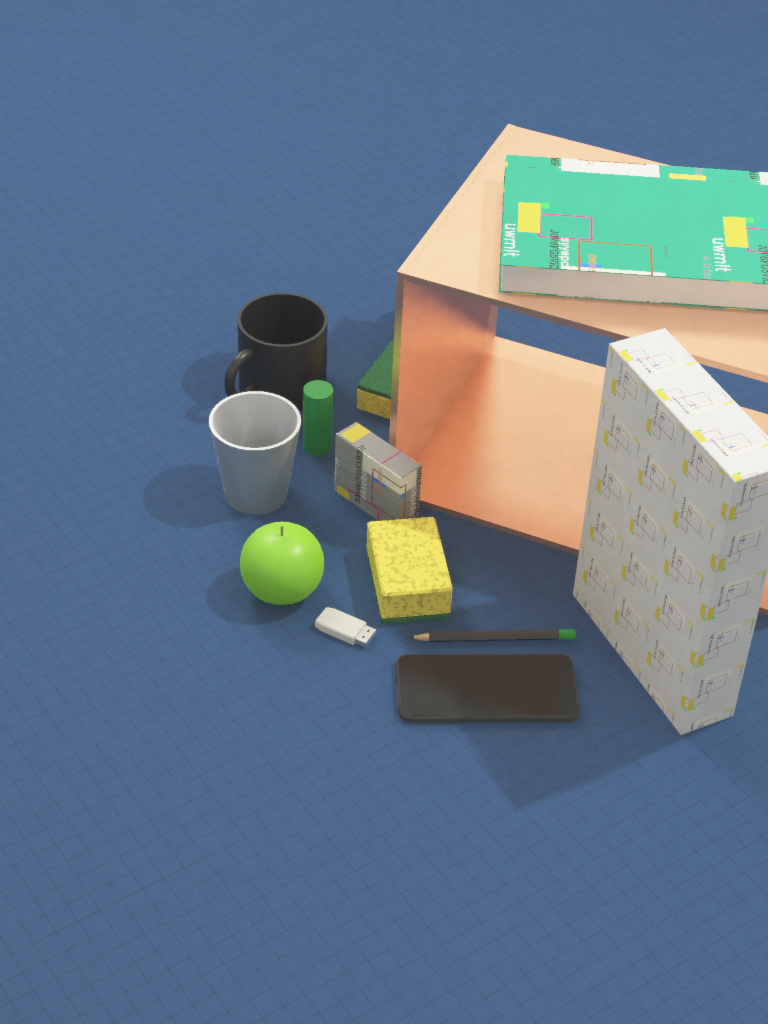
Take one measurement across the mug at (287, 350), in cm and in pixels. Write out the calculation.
Physical span ≈ 8.7 cm
Edges: (238, 340), (326, 358)
Span in the image = √((326 - 238)² + (358 - 340)²) = 90 px
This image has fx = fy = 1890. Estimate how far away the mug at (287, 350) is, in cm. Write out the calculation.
Distance from the camera = focal length × physical span / span in the image = 1890 × 8.7 / 90 = 182.7 cm
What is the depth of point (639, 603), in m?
1.552
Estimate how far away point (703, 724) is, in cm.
155.4
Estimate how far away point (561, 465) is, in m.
1.784
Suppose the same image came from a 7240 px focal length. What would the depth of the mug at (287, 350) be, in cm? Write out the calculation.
Distance from the camera = focal length × physical span / span in the image = 7240 × 8.7 / 90 = 699.9 cm
